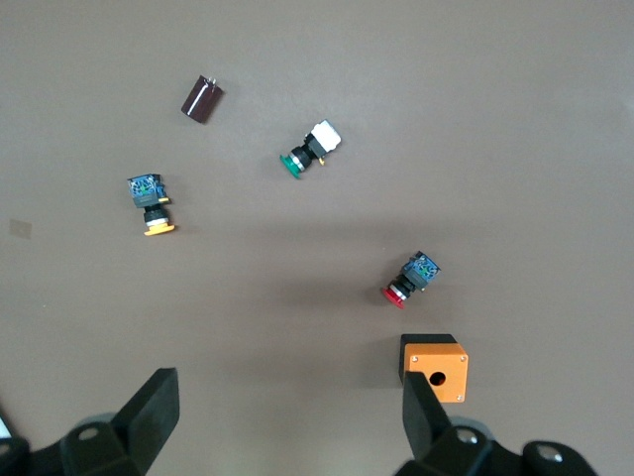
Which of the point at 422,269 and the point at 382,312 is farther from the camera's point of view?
the point at 382,312

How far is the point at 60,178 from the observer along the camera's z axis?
519 mm

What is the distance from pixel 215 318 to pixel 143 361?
134mm

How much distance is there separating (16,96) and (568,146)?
0.732m

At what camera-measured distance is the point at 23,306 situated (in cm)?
55.8

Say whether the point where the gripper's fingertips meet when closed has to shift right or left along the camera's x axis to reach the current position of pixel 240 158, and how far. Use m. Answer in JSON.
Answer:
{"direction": "left", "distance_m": 0.095}

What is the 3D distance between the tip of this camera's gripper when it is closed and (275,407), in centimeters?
47.3

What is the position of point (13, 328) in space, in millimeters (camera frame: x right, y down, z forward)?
(-455, 133, 565)

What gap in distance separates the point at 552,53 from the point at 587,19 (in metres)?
0.055

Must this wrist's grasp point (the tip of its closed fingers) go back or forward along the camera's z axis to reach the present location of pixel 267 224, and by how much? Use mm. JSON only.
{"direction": "forward", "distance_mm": 368}

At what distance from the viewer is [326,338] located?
0.566m

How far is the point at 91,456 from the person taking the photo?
0.098 metres

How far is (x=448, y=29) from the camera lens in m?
0.480

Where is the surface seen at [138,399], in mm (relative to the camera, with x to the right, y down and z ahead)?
(-60, 53, 125)

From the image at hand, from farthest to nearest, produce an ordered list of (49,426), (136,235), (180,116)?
(49,426)
(136,235)
(180,116)

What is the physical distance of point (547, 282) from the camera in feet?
1.793

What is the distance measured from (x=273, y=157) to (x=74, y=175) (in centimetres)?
27.4

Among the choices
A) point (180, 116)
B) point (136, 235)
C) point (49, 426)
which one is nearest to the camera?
point (180, 116)

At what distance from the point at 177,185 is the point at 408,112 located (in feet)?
1.063

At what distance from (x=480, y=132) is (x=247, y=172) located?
1.035 ft

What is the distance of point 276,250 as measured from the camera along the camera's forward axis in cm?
53.9

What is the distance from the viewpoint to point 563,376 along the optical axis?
576 millimetres

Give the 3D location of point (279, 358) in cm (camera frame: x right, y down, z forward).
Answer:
(-5.9, 17.8, 57.3)

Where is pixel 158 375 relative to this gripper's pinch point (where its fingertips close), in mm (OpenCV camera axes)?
(-49, -9, -22)

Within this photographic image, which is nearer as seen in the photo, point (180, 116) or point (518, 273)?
point (180, 116)

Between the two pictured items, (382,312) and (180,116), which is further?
(382,312)

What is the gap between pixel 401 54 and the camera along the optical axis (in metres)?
0.486
